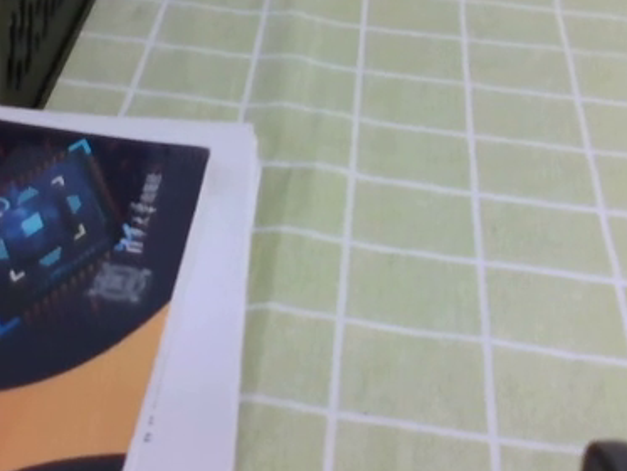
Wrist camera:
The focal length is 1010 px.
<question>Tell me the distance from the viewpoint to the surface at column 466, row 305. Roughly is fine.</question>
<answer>0.36 m.</answer>
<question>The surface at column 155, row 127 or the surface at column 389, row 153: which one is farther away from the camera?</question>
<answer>The surface at column 389, row 153.</answer>
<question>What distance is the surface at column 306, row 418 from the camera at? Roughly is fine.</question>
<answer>0.31 m.</answer>
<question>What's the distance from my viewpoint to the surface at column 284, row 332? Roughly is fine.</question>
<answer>0.34 m.</answer>
